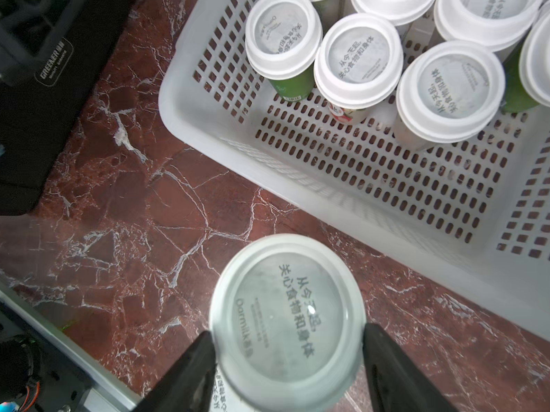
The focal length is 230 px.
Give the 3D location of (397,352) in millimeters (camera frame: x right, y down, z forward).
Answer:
(40, 44, 74)

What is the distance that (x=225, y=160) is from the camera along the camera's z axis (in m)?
0.179

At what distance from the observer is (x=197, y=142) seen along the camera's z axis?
0.611 feet

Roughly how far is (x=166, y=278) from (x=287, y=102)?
0.819 ft

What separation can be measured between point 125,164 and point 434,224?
1.267ft

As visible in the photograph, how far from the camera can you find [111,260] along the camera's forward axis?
320mm

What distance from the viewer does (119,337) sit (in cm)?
30.5

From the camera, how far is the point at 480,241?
217mm

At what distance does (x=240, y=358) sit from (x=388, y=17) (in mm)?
251

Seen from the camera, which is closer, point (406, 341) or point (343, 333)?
point (343, 333)

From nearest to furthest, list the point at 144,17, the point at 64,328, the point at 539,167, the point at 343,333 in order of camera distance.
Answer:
1. the point at 343,333
2. the point at 539,167
3. the point at 64,328
4. the point at 144,17

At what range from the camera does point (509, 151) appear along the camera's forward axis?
0.723 feet

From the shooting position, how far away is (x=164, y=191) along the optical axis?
0.313 metres

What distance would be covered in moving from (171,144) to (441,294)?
1.168 ft

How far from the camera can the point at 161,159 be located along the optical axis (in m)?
0.319

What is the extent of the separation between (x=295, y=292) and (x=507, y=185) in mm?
253

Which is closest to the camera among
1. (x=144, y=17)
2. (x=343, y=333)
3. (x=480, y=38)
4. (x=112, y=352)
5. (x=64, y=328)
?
(x=343, y=333)

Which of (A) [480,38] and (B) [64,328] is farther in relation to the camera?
(B) [64,328]

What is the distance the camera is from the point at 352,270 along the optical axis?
249mm

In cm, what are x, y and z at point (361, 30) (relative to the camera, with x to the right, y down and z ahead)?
(7.2, -13.7, 18.8)

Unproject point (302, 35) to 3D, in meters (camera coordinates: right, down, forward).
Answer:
(0.025, -0.141, 0.203)

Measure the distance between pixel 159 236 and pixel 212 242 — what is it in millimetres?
73
